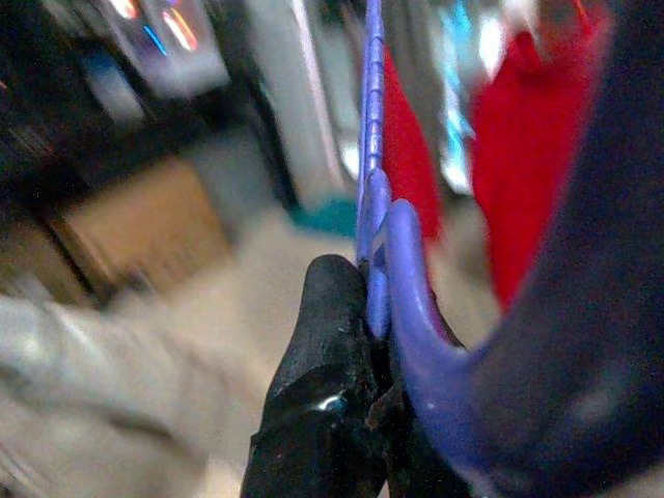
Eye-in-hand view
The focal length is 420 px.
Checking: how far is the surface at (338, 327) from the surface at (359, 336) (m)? 0.004 m
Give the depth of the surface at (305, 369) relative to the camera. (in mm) 63 mm
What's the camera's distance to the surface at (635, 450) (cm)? 4.8 cm
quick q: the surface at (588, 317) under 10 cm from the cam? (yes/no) Yes
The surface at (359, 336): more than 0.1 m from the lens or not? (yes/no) No
